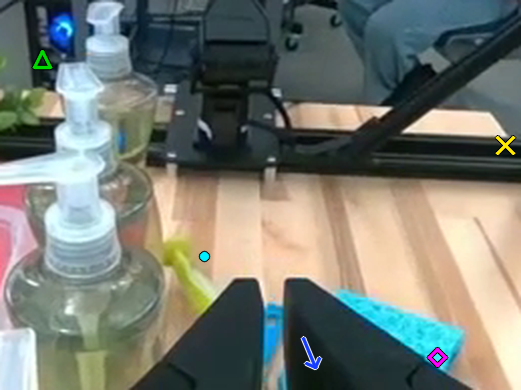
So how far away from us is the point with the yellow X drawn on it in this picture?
Approximately 72.0 cm.
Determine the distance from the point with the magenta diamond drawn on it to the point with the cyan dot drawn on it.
It comes to 21.0 cm.
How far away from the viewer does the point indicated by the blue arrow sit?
8.3 cm or so.
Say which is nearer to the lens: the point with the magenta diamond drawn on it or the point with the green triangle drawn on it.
The point with the magenta diamond drawn on it, I think.
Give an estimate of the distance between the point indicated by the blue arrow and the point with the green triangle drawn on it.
~236.7 cm
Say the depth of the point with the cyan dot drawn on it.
About 55.6 cm.
